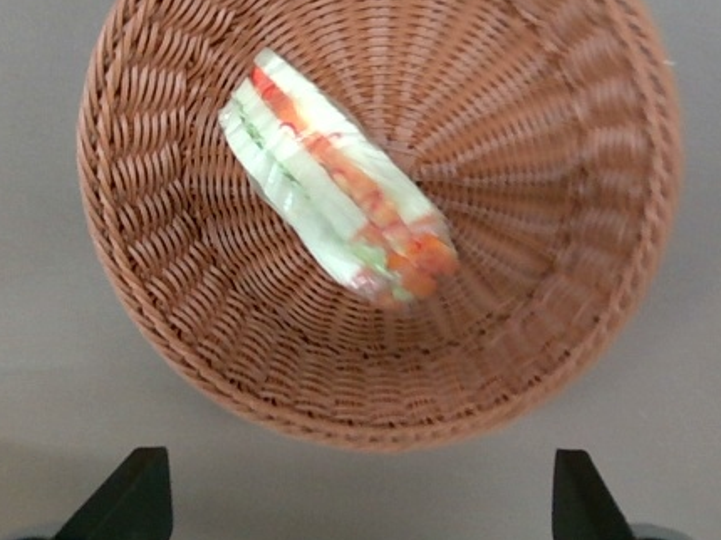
the sandwich at pixel (336, 195)/pixel (720, 205) closer to camera = The sandwich at pixel (336, 195).
camera range to the basket at pixel (545, 93) = 13.3 inches.
the sandwich at pixel (336, 195) → the basket at pixel (545, 93) length = 5.8 inches.
sensor-to-pixel (227, 430) distance = 16.8 inches.
3D distance between pixel (227, 430) and pixel (559, 153) = 10.5 inches.
pixel (180, 517) observed depth = 17.6 inches.
measured depth of pixel (81, 405) = 16.8 inches.
